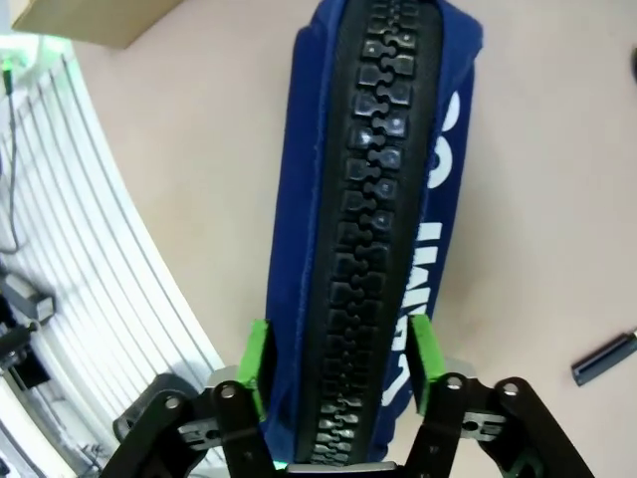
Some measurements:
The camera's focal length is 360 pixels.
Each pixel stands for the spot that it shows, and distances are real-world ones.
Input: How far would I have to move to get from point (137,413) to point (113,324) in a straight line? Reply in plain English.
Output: The direct distance between point (137,413) and point (113,324) works out to 12.9 centimeters.
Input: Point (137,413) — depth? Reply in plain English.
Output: From where the picture was taken, point (137,413) is about 35.9 centimeters away.
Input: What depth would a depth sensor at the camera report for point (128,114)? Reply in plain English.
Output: The z-distance from the camera to point (128,114) is 18.7 centimeters.
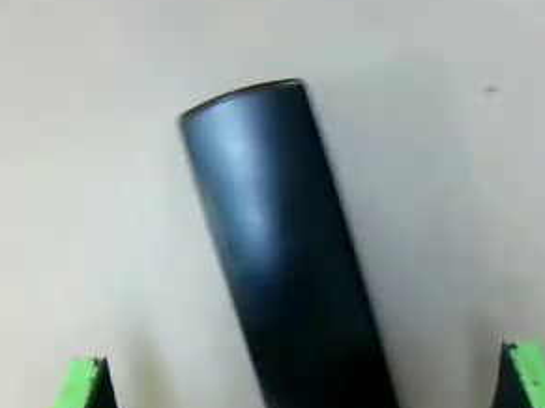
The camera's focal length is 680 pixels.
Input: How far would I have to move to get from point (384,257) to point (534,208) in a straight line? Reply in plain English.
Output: The direct distance between point (384,257) and point (534,208) works out to 4.7 centimeters.
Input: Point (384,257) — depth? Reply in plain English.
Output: From where the picture was taken, point (384,257) is about 18.5 centimeters away.
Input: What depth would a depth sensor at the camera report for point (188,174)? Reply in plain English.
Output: The z-distance from the camera to point (188,174) is 18.7 centimeters.
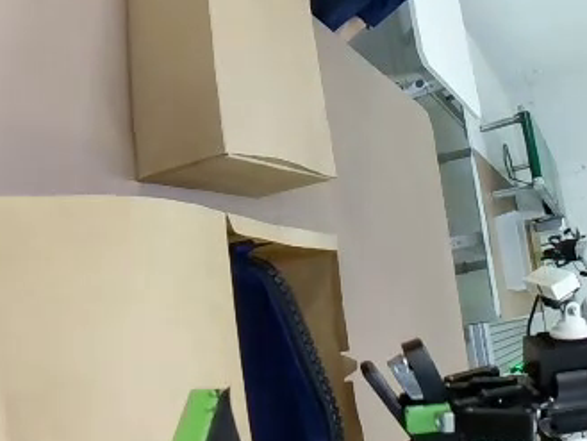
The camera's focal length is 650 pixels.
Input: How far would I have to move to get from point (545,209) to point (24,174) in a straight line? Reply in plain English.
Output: The direct distance between point (545,209) and point (24,174) works out to 259.1 centimeters.
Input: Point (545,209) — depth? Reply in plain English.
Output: From where the picture was taken, point (545,209) is about 266.3 centimeters away.
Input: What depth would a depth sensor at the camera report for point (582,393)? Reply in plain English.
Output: The z-distance from the camera to point (582,393) is 49.3 centimeters.
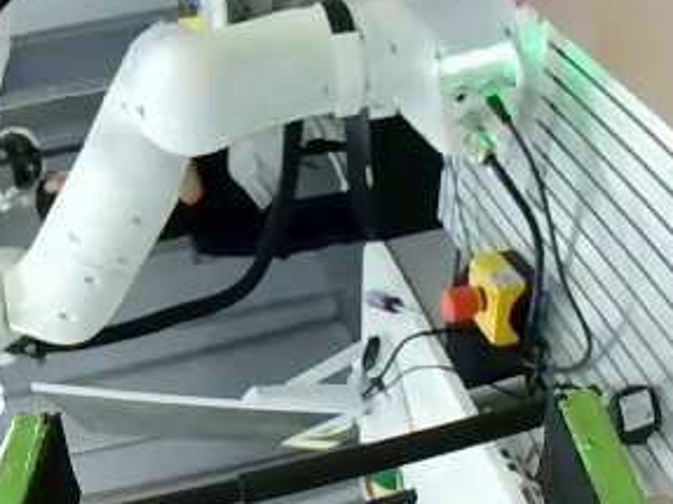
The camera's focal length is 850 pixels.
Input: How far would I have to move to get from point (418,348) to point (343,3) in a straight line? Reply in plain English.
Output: The direct distance between point (418,348) and point (343,3) works out to 42.8 centimeters.
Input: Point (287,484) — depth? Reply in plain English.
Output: From where the picture was taken, point (287,484) is about 59.6 centimeters away.
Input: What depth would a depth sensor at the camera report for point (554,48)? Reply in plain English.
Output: The z-distance from the camera to point (554,48) is 78.4 centimeters.
